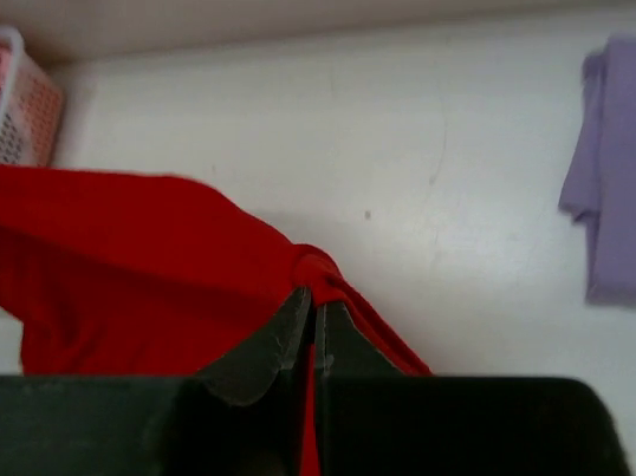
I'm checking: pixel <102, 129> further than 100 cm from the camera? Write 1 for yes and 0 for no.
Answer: 0
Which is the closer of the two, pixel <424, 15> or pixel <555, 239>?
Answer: Pixel <555, 239> is nearer the lens.
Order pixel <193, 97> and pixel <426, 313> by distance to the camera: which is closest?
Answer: Going with pixel <426, 313>.
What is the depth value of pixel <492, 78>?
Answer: Around 47.6 cm.
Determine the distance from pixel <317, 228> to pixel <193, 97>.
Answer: About 26.6 cm, straight-line.
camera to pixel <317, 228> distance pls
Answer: I'd estimate 51.2 cm.
